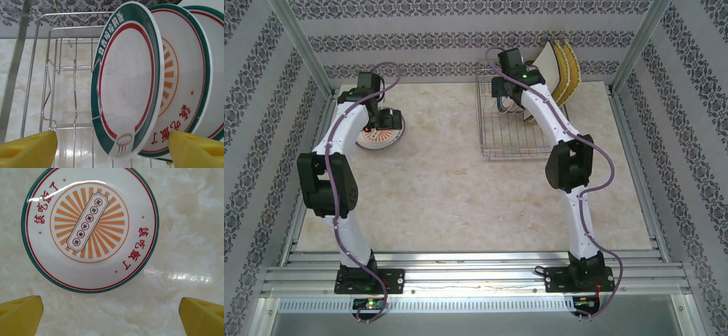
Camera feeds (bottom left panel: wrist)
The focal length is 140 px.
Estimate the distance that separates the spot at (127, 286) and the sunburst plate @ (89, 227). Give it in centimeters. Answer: They're about 11 centimeters apart.
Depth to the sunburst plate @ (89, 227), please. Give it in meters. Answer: Depth: 0.22 meters.
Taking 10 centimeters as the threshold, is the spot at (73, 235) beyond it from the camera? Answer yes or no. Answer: yes
